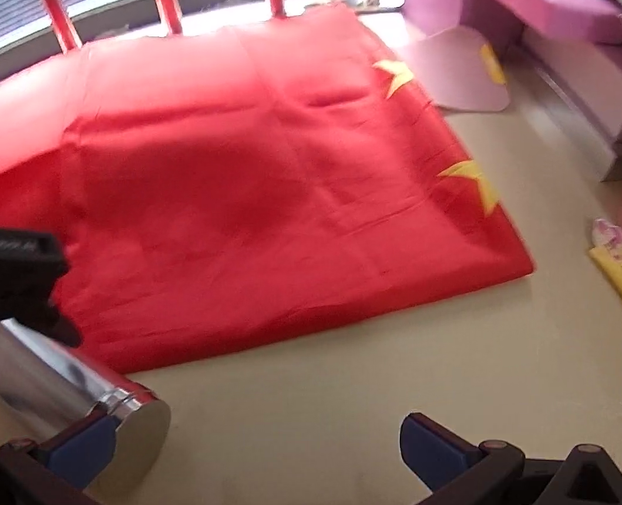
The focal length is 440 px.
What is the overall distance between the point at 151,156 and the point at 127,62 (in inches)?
6.62

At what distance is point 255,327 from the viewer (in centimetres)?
27.2

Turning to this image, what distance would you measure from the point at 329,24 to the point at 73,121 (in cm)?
31.0

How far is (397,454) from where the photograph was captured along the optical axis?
0.230m

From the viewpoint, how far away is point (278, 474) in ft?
0.737

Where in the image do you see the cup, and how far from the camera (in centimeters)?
[63,389], 19.5 centimeters

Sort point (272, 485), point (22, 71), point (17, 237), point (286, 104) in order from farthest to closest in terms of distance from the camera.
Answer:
point (22, 71)
point (286, 104)
point (272, 485)
point (17, 237)

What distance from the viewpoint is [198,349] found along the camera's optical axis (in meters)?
0.267

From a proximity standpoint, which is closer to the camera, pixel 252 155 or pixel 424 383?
pixel 424 383

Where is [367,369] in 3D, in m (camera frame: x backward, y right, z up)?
(-0.260, 0.036, -0.071)

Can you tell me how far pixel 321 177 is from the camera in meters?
0.340

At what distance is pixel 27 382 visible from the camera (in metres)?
0.198

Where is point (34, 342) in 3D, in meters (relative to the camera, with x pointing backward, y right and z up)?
(-0.211, -0.159, -0.048)

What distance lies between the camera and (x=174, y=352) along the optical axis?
0.265m

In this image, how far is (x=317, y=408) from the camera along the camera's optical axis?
0.809 feet

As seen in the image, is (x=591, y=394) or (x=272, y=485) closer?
(x=272, y=485)

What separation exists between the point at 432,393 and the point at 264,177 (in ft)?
0.649

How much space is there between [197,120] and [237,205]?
0.091 m
